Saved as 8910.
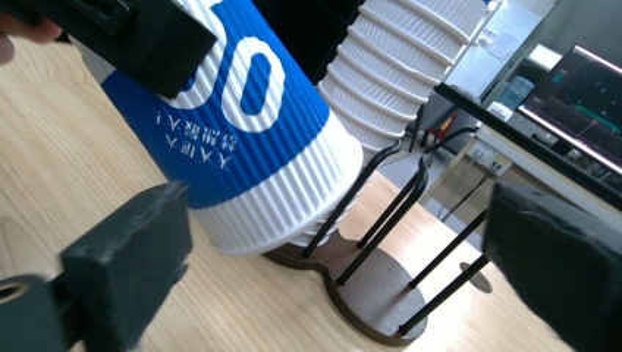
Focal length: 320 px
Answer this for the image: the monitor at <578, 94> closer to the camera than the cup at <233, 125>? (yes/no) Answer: No.
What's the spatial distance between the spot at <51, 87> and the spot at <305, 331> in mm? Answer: 332
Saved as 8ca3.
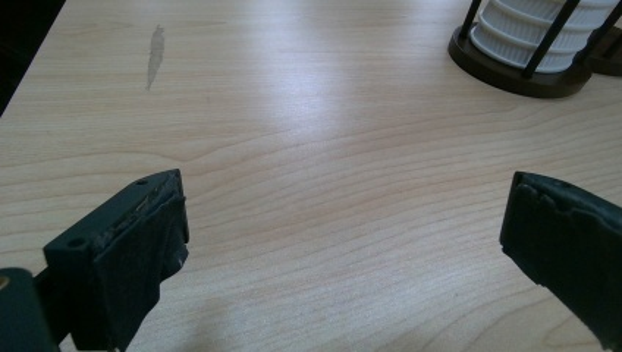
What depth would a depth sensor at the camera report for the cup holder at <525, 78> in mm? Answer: 228
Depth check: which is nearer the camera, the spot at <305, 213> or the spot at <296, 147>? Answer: spot at <305, 213>
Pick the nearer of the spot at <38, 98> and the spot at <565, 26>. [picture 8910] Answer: spot at <38, 98>
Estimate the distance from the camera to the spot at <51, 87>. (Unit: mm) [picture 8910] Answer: 313
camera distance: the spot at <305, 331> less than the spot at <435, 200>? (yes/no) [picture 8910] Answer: Yes.
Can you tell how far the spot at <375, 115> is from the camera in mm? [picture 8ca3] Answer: 201
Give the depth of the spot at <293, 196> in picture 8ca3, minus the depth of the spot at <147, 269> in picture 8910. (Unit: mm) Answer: 80
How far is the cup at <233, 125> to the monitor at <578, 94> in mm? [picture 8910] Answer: 2006
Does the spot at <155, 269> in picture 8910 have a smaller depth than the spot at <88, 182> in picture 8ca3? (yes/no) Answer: Yes.
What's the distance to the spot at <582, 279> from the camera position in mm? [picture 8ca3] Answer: 68
